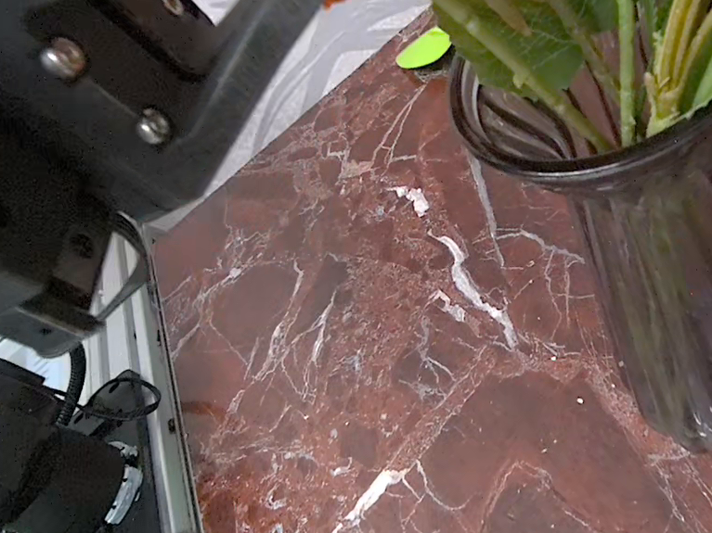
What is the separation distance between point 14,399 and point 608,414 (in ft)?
1.18

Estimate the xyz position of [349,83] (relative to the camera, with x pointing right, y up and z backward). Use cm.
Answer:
(-0.2, 17.6, -65.4)

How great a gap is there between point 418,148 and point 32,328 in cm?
41.2

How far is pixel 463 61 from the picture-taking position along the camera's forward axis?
0.622ft

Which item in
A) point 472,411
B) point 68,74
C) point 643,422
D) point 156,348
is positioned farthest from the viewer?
point 156,348

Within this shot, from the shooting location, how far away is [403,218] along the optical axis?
502mm

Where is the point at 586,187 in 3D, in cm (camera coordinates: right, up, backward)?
(5.8, 1.8, -14.8)

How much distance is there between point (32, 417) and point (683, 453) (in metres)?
0.39

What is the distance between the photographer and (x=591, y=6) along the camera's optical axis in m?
0.18

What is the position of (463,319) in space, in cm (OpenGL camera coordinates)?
(7.4, -3.2, -41.5)

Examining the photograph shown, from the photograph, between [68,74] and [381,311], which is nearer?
[68,74]

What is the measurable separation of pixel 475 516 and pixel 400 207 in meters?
0.24

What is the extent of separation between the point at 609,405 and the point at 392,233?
0.23 meters

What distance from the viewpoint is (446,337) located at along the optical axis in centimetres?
41.7

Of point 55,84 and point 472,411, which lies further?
point 472,411

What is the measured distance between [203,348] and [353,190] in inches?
6.62

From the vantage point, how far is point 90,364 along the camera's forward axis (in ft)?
2.12

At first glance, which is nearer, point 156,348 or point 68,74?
point 68,74

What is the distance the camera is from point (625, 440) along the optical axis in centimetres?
31.1

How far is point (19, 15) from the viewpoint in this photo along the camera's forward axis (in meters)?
0.13

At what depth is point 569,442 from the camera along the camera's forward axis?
1.082 feet

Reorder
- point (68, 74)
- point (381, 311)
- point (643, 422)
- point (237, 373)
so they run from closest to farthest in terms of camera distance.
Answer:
point (68, 74) < point (643, 422) < point (381, 311) < point (237, 373)

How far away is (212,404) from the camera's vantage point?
0.52 metres
